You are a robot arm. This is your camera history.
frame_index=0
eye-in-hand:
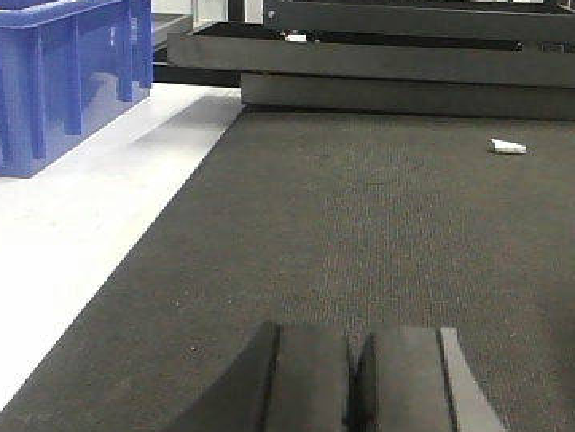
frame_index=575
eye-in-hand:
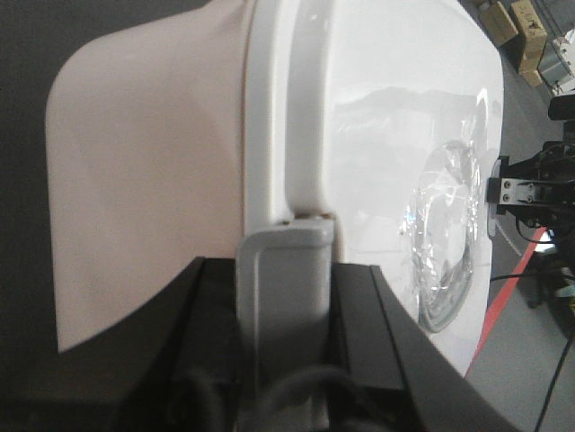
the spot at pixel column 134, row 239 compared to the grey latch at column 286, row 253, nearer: the grey latch at column 286, row 253
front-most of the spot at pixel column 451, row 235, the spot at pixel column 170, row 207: the spot at pixel column 170, row 207
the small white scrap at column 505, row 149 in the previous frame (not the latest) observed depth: 82.6 cm
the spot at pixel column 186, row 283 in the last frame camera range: 9.9 cm
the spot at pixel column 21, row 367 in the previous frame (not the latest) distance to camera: 43.3 cm
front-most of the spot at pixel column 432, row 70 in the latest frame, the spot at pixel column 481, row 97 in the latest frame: the spot at pixel column 432, row 70 in the latest frame
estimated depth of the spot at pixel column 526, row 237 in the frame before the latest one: 59.8 cm
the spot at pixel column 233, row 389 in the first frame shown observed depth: 9.6 cm
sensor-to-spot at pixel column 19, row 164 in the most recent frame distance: 30.4 cm
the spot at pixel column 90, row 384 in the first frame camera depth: 40.9 cm
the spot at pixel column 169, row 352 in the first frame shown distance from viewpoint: 43.7 cm
